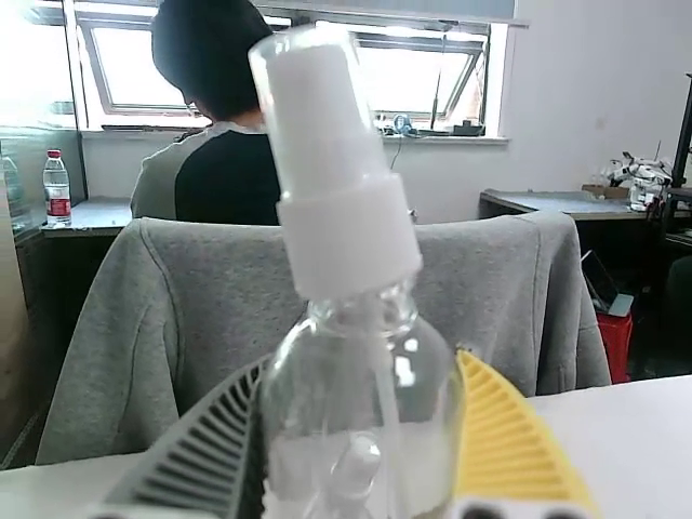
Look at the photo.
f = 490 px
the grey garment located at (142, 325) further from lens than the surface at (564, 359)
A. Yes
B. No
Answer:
B
